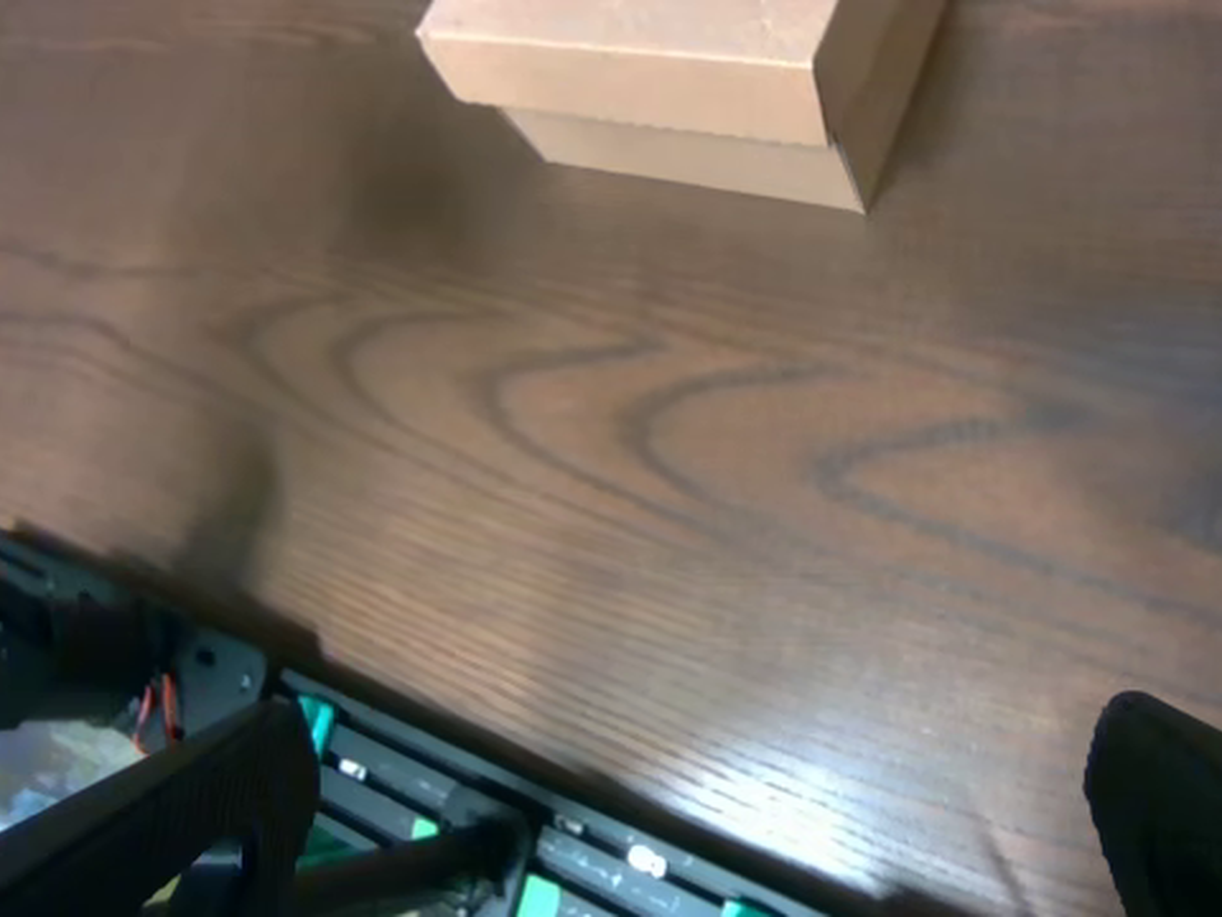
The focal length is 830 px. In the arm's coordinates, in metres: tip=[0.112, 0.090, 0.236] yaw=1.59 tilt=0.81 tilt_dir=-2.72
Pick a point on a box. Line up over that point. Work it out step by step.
Box: at (719, 92)
Going straight down, the gripper lands at: (941, 724)
Error right in the image ≈ -0.054 m
Error up in the image ≈ 0.234 m
Image right, in the arm's axes = (cos(yaw), sin(yaw)) = (cos(1.59), sin(1.59)) = (-0.019, 1.000)
Image up, in the arm's axes = (-sin(yaw), cos(yaw)) = (-1.000, -0.019)
Move = error right × image right + error up × image up = -0.054 × (-0.019, 1.000) + 0.234 × (-1.000, -0.019) = (-0.233, -0.058) m
Goal = tip + move = (0.112, 0.090) + (-0.233, -0.058) = (-0.121, 0.032) m
Length of the move = √((-0.233)² + (-0.058)²) = 0.240 m
Lined up before the move (within 0.02 m)? 0.240 ≥ 0.02, so no
